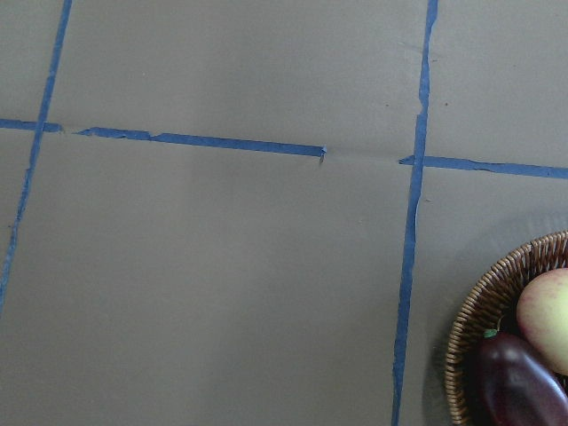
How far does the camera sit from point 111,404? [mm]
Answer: 386 mm
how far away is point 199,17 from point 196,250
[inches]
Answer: 9.9 in
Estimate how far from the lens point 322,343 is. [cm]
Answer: 37.2 cm
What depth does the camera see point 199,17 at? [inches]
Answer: 17.4 in
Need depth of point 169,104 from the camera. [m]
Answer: 0.429 m
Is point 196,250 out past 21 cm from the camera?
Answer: Yes
